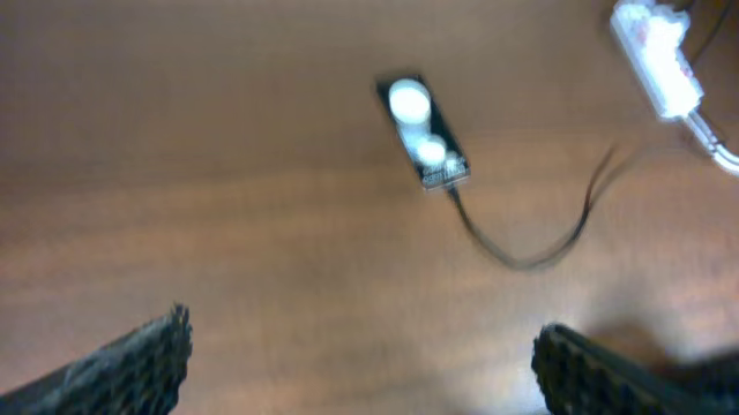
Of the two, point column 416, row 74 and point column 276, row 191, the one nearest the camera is point column 276, row 191.
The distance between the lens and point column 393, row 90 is 0.476 m.
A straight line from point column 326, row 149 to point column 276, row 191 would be 0.077 m long.
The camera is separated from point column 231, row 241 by 0.389 m.
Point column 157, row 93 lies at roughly 0.422 m from the camera.
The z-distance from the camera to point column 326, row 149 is 0.437 m.
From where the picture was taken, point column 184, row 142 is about 0.410 m away.
